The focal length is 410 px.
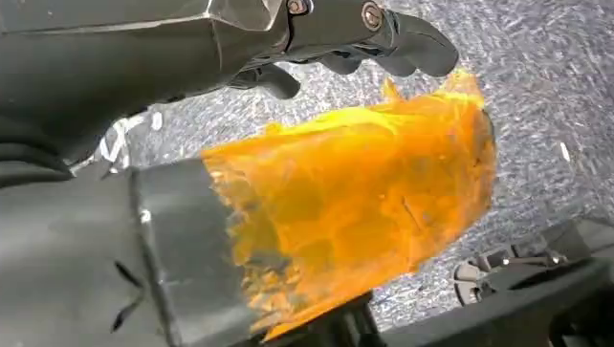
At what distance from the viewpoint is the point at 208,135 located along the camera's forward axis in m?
0.914

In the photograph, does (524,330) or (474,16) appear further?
(474,16)

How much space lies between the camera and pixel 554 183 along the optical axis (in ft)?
1.555

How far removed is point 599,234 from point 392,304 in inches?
12.25

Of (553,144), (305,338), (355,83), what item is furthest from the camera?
(355,83)

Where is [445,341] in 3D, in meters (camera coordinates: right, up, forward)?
(0.046, -0.056, 0.132)

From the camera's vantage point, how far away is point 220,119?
890mm

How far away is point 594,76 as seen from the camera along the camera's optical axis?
0.442 m

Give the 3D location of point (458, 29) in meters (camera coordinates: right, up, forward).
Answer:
(0.214, 0.205, 0.555)

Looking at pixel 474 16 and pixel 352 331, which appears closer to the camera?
pixel 352 331

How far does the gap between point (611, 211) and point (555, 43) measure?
0.702ft

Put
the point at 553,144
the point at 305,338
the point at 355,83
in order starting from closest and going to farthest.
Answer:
the point at 305,338, the point at 553,144, the point at 355,83

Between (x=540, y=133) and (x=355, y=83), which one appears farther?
(x=355, y=83)

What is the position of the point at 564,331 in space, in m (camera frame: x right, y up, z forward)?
(0.118, -0.072, 0.175)

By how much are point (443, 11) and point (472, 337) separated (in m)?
0.542

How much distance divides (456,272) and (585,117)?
0.852ft

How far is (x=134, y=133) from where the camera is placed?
1.108 metres

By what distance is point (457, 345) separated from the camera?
130mm

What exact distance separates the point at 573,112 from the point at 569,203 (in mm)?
110

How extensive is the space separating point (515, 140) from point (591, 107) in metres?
0.096

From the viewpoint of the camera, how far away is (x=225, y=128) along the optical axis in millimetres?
880

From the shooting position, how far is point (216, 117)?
2.952 feet

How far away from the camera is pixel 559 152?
470 mm
